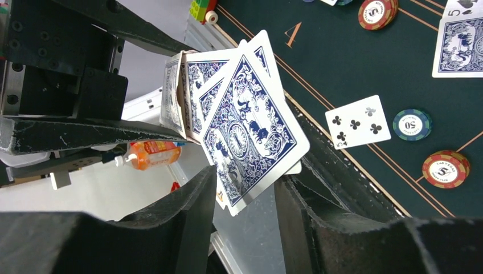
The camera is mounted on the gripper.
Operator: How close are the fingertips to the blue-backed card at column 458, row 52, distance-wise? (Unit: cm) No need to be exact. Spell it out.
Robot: twenty-eight centimetres
